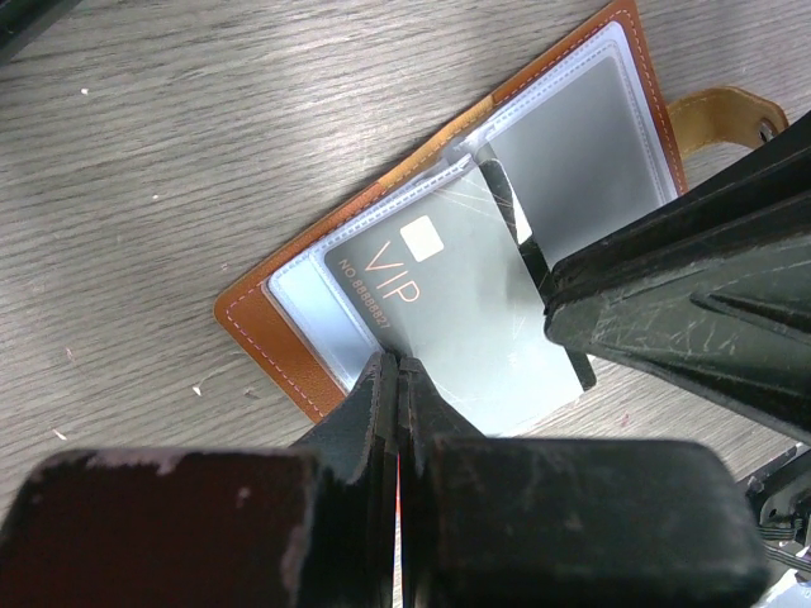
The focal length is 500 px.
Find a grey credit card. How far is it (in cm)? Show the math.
Position in the image: (435, 278)
Edge pixels: (399, 352), (531, 278)
Size in pixels = √((531 − 399)² + (352 − 278)²) = 151 px
Physical size ≈ 4.6 cm
Distance from the camera = focal length × physical size ÷ size in pixels = 500 × 4.6 ÷ 151 = 15.2 cm
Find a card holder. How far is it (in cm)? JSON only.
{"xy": [255, 307], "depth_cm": 13.5}
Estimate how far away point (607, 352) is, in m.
0.13
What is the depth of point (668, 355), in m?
0.12
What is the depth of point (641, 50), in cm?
15.8
